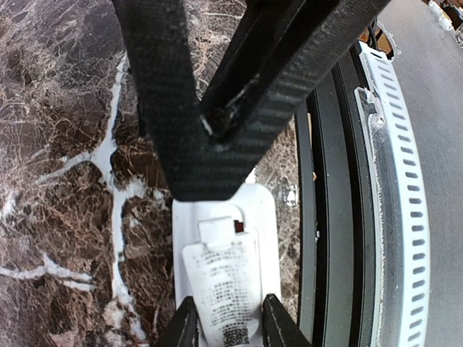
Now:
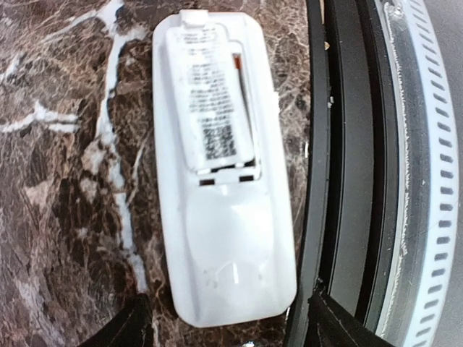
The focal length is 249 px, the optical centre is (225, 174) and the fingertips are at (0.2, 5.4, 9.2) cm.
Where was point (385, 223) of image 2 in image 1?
[362, 328]
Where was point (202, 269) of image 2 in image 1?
out of view
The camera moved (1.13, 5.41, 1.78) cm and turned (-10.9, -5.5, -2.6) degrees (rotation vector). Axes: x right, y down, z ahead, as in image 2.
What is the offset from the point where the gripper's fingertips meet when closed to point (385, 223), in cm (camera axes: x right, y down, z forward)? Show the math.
Same point in image 1: (362, 328)
Lens distortion: too large to triangulate
Depth by eye ≈ 11.2 cm
Right of the camera ≈ 8.5 cm
Down from the camera ≈ 2.6 cm
Offset = (right, down, depth) − fingertips = (8.5, 2.6, 11.2) − (0.2, 5.4, 9.2) = (8.3, -2.8, 2.0) cm
Is that point where the fingertips would close? no
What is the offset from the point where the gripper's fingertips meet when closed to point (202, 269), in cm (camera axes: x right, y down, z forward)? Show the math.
Same point in image 1: out of view, so can't triangulate
Depth by eye ≈ 8.2 cm
Right of the camera ≈ -0.8 cm
Down from the camera ≈ 3.3 cm
Offset = (right, down, depth) − fingertips = (-0.8, 3.3, 8.2) − (0.2, 5.4, 9.2) = (-1.0, -2.1, -1.0) cm
Is that point where the fingertips would close? no
